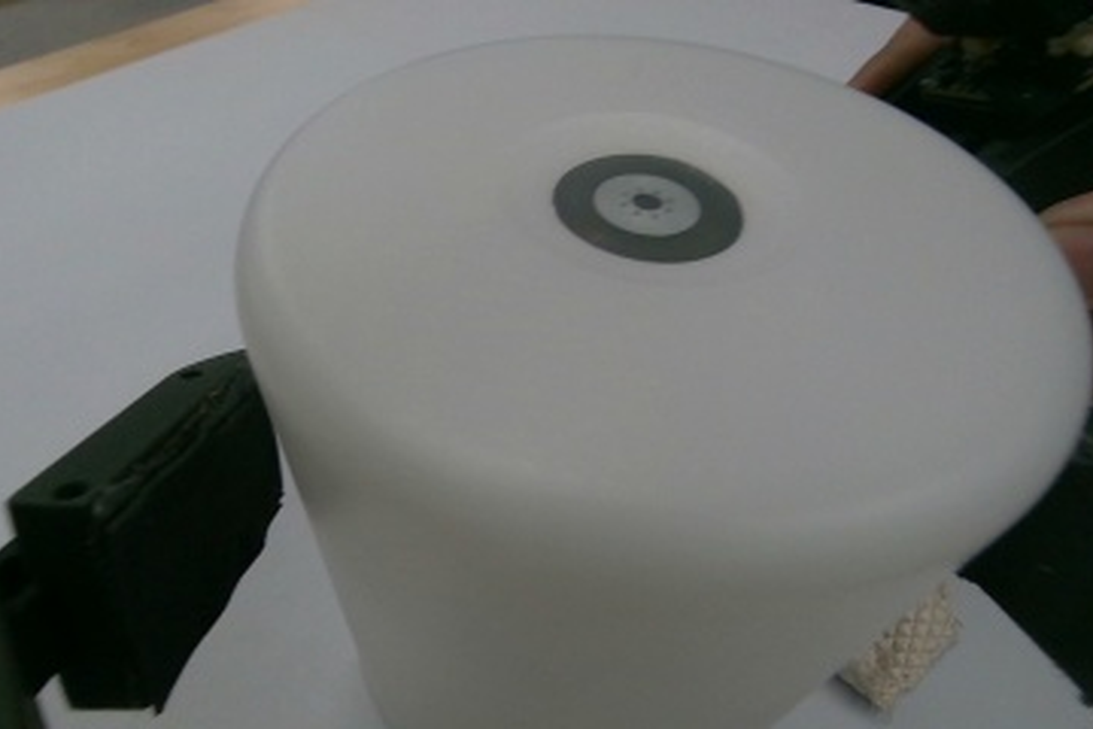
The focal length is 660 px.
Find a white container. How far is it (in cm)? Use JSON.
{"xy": [651, 466], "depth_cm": 4.7}
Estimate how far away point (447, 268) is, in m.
0.058
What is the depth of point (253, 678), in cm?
15.0
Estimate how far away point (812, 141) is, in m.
0.073
